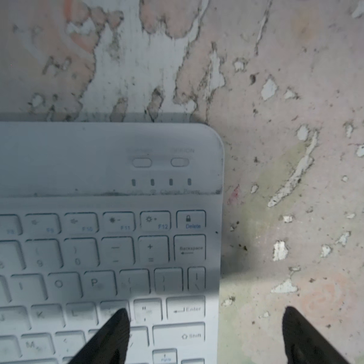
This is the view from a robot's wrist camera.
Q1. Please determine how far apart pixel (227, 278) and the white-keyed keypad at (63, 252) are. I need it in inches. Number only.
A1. 3.4

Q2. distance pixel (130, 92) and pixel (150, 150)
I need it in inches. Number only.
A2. 0.9

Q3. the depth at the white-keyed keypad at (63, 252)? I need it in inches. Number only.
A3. 4.2

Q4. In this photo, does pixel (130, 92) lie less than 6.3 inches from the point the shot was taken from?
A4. Yes

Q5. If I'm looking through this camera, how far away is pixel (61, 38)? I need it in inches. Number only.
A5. 3.4

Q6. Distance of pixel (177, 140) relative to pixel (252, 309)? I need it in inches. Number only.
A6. 4.0

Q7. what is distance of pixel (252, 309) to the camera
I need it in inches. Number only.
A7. 4.6

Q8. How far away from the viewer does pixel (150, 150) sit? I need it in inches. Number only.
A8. 3.8

